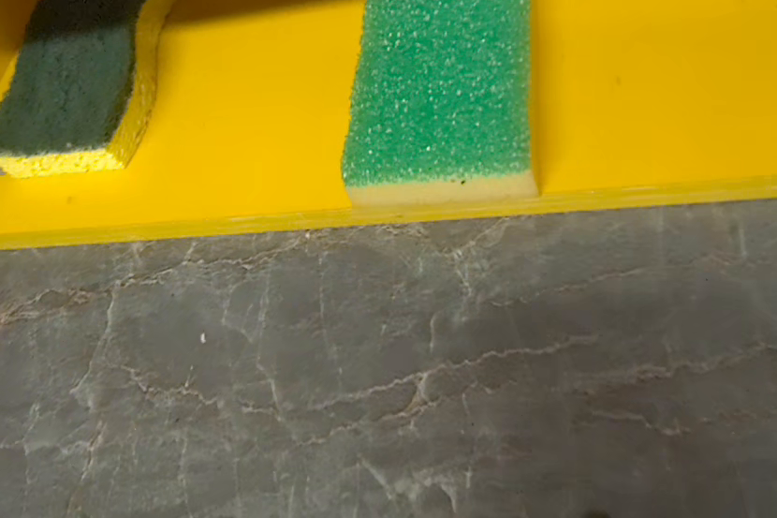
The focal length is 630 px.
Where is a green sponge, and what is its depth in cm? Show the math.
Location: (440, 97)
Opposite edges: (357, 68), (530, 64)
Apparent span = √((530 - 357)² + (68 - 64)²) = 173 px
True span ≈ 6.6 cm
Distance = focal length · true span / apparent span = 630 · 6.6 / 173 = 24.0 cm
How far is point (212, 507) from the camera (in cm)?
21.0
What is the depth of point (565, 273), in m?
0.218
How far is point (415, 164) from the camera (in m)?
0.219
